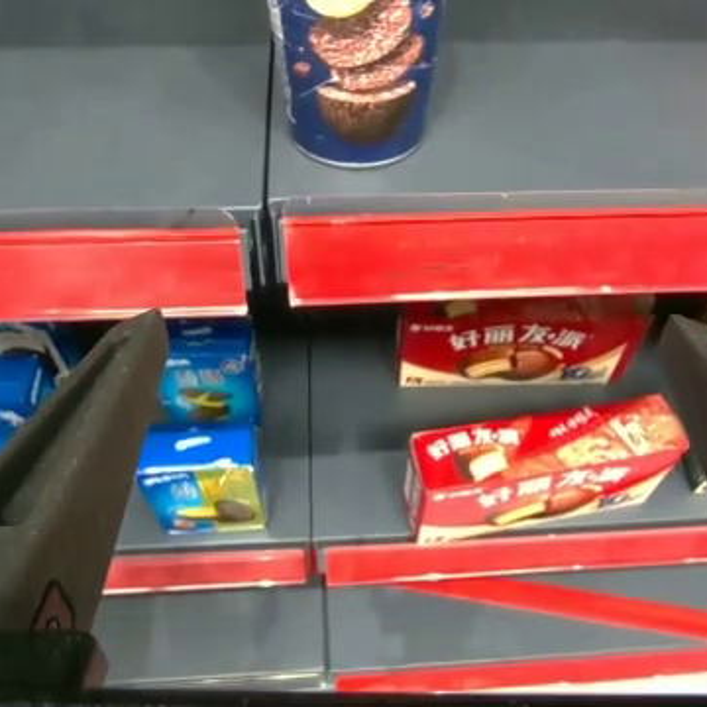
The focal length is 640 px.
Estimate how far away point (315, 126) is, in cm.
30.3
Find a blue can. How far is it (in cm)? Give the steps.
Position in the image: (356, 46)
Edges: (283, 83), (431, 83)
Size in pixels = 431 − 283 = 148 px
True size ≈ 6.7 cm
Depth = focal length × true size / size in pixels = 640 × 6.7 / 148 = 29.0 cm
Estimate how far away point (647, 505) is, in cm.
62.4
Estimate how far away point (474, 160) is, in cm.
31.3
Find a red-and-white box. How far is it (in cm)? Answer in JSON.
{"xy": [503, 474], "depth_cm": 53.6}
